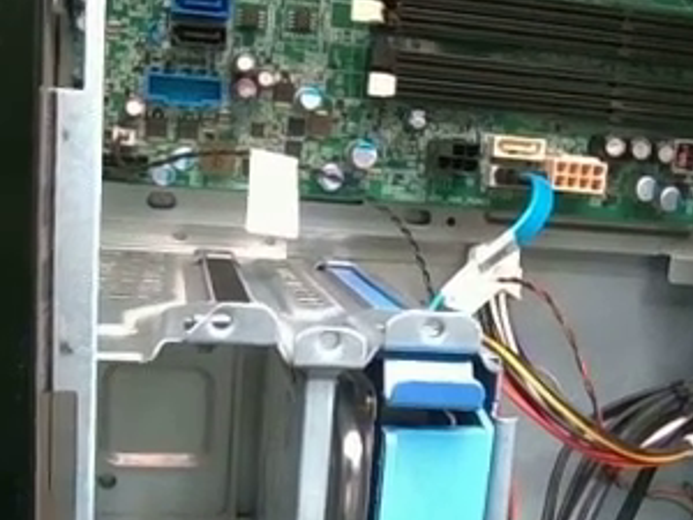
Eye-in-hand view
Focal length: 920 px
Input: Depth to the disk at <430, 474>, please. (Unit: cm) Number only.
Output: 16.3
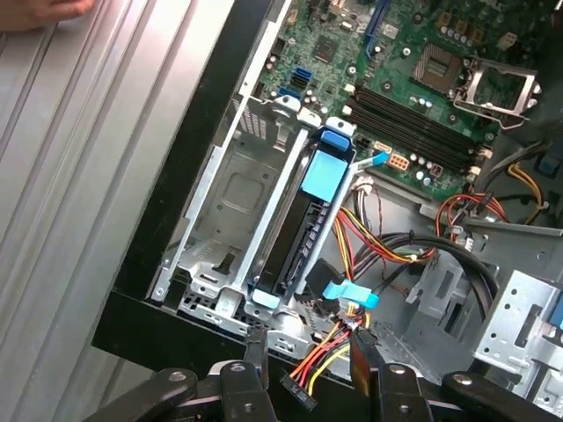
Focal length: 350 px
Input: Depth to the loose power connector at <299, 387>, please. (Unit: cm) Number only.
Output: 18.6
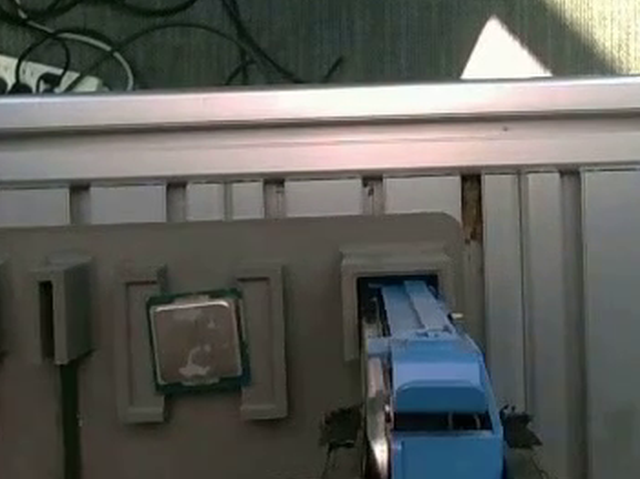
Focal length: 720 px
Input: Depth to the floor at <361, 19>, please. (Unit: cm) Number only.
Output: 109.6
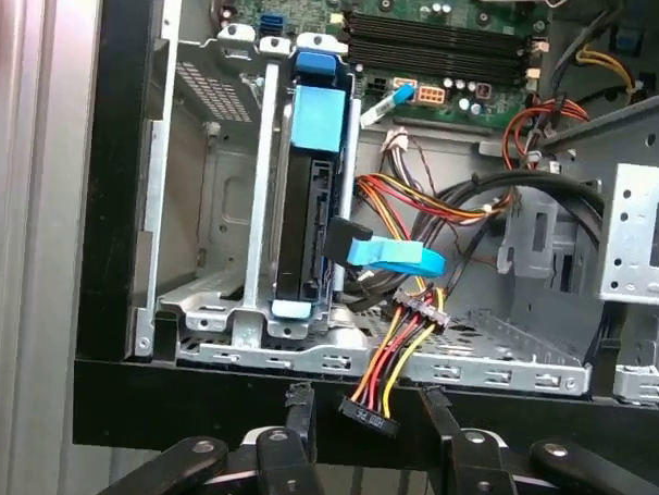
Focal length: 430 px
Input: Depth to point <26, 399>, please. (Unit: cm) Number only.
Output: 34.4
